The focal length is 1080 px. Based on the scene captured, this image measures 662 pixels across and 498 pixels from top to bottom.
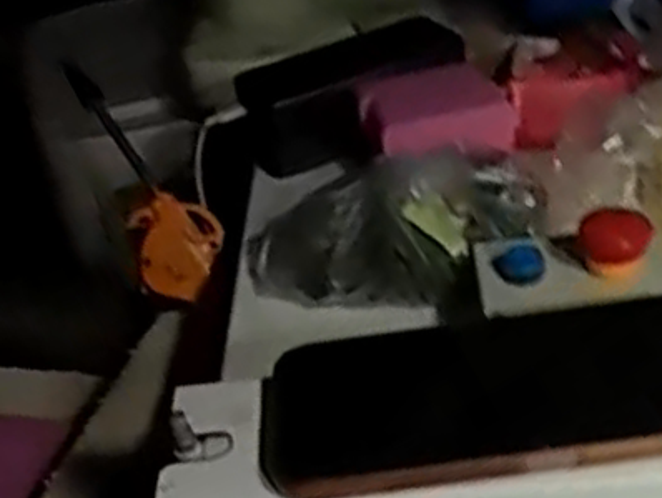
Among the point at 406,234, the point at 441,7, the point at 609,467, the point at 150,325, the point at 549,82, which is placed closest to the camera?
the point at 609,467

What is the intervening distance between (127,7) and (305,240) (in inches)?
25.99

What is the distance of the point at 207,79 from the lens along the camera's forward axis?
815 millimetres

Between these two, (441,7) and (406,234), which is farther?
(441,7)

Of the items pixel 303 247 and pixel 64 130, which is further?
pixel 64 130

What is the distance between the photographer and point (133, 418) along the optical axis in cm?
57.1

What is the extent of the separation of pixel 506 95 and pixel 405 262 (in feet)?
0.49

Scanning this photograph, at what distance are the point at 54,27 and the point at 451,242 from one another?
0.73m

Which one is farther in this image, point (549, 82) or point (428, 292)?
point (549, 82)

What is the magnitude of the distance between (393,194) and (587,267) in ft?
0.30

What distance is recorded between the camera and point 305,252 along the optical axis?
0.51 m

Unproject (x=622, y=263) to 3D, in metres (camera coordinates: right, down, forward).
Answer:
(0.119, 0.006, 0.441)

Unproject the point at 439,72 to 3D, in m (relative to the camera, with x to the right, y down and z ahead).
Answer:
(0.062, -0.100, 0.621)

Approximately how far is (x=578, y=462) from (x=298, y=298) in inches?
7.91

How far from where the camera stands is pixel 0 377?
70.7 centimetres

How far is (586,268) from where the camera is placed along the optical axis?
45.3 centimetres

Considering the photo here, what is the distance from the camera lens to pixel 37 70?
0.82 m

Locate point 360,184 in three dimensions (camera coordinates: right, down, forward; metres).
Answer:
(0.013, -0.030, 0.502)

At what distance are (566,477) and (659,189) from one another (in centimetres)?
21.0

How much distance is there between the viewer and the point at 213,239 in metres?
0.63

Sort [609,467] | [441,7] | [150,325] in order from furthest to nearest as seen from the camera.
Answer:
1. [441,7]
2. [150,325]
3. [609,467]

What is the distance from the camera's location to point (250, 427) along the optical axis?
38.2cm

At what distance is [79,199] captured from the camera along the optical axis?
89.7 centimetres
